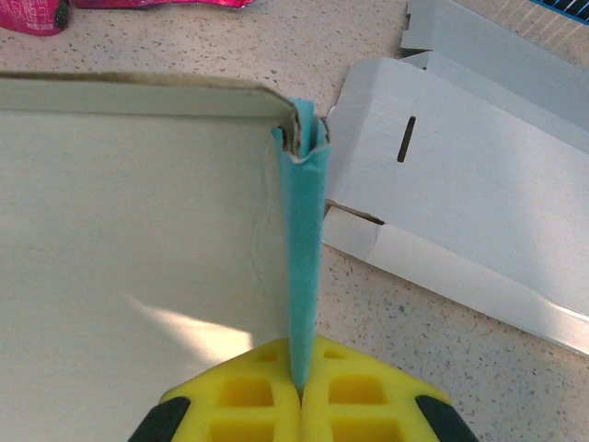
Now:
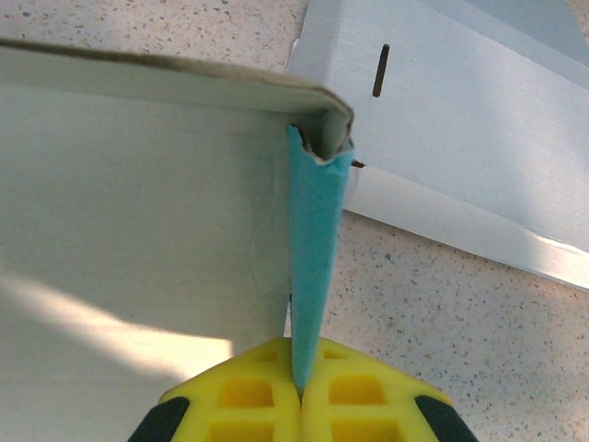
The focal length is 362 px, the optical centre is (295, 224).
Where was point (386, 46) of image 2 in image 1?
[412, 118]
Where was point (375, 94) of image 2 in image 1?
[399, 159]
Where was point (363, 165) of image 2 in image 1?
[383, 222]
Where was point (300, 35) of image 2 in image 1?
[336, 103]
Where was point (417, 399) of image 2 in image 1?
on the gripper
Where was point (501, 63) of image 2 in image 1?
[521, 137]
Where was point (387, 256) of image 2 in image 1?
[401, 308]
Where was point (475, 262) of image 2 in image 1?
[487, 323]
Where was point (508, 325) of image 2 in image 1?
[519, 389]
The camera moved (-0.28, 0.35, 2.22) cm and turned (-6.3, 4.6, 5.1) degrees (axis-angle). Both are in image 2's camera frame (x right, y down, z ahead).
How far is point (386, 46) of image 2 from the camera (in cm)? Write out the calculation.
Same point in image 1: (412, 118)
Lens distortion: small
With the camera's turn undone = (412, 118) rotated by (6.3, -4.6, -5.1) degrees = (373, 67)
Disparity in y = 67 − 46 = 21 px
Pixels from centre = 67 − 224 = -157 px
Depth = (focal length × move down − pixels from centre × move ahead) ÷ disparity = (362 × 0.35 − (-157) × 2.22) ÷ 21 = (126.7 − (-348.54)) ÷ 21 = 475.24 ÷ 21 = 22.6 cm
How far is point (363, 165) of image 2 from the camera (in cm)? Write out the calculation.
Same point in image 1: (383, 222)
Lens distortion: small
With the camera's turn undone = (383, 222) rotated by (6.3, -4.6, -5.1) degrees = (351, 176)
Disparity in x = 351 − 363 = -12 px
Pixels from centre = 351 − 295 = 56 px
Depth = (focal length × move right − pixels from centre × move ahead) ÷ disparity = (362 × (-0.28) − 56 × 2.22) ÷ (-12) = (-101.36 − 124.32) ÷ (-12) = -225.68 ÷ (-12) = 18.8 cm
